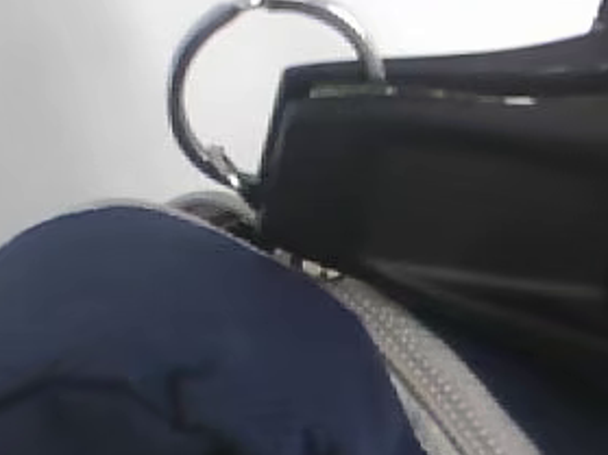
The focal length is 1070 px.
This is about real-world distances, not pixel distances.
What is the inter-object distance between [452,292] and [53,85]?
26.4cm

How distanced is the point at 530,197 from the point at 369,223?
23 mm

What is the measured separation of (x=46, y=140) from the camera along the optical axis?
376 millimetres

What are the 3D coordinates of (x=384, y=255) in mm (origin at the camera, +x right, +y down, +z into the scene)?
(12, 4, 156)

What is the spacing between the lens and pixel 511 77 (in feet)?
0.509

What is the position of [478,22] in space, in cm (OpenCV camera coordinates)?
(9.2, -10.8, 58.0)

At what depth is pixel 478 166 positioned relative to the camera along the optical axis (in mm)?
149

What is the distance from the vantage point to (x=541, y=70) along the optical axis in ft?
0.514

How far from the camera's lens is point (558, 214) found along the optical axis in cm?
15.1

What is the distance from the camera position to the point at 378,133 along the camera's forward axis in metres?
0.149

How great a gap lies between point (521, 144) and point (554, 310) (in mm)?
25

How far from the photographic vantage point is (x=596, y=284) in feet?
0.506

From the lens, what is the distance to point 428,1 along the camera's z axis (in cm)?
56.0

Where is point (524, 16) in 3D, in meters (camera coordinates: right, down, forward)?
(0.122, -0.117, 0.611)

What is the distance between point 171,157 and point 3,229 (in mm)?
78

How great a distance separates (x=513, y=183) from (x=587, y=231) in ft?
0.041

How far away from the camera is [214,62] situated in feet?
1.472
